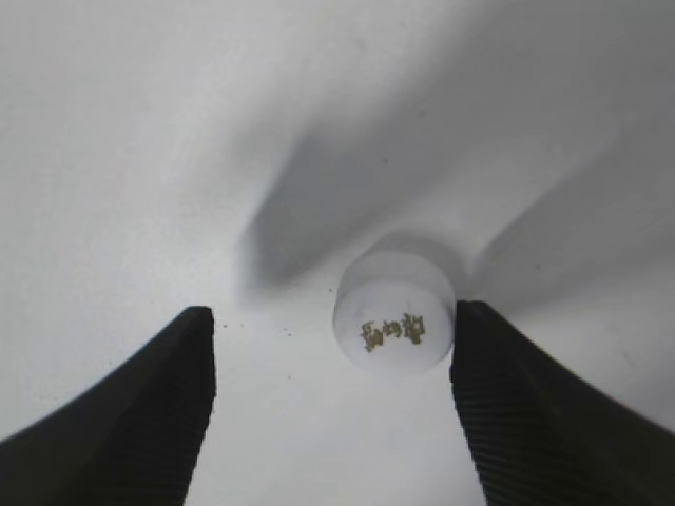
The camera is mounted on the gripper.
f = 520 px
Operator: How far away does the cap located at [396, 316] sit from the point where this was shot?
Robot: Roughly 4.1in
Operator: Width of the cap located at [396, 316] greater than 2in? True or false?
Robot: False
